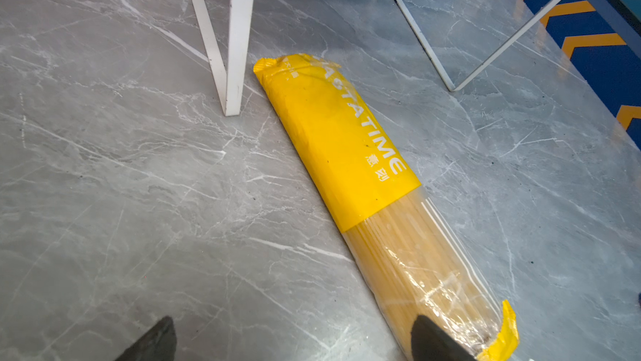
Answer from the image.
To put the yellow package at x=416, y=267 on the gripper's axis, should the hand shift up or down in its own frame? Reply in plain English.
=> To aim directly at the yellow package at x=416, y=267, the end effector must shift, in its own frame, down.
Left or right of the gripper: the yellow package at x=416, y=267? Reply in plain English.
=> The lateral correction needed for the yellow package at x=416, y=267 is to the right.
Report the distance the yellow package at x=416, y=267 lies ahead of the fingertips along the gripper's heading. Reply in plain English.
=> Along the gripper's pointing direction, the yellow package at x=416, y=267 lies ahead of the fingertips by 6.6 cm.
